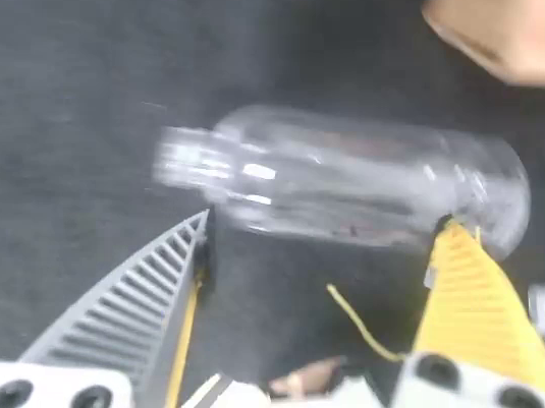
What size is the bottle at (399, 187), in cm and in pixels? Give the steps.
Actual size ≈ 14.6 cm
Opposite edges: (158, 154), (529, 205)
Apparent size = √((529 - 158)² + (205 - 154)²) = 374 px
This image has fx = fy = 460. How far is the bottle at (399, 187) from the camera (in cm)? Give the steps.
Distance from the camera = focal length · actual size / apparent size = 460 · 14.6 / 374 = 18.0 cm
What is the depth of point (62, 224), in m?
0.186
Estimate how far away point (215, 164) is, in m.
0.175
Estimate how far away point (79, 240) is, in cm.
18.9
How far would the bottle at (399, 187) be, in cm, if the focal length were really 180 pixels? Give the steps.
Distance from the camera = focal length · actual size / apparent size = 180 · 14.6 / 374 = 7.0 cm
